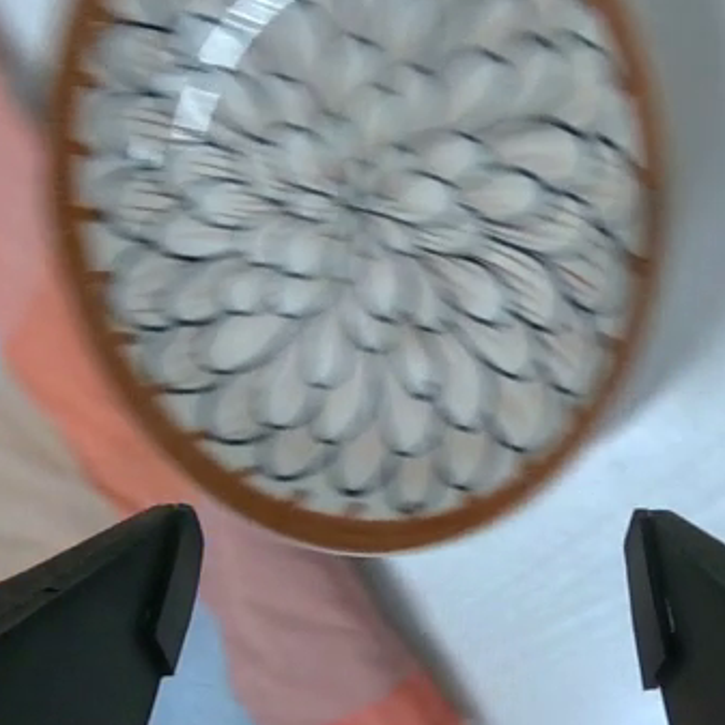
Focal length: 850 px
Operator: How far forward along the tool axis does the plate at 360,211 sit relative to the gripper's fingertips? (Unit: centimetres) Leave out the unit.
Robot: 14.2
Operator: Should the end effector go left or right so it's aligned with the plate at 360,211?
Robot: left
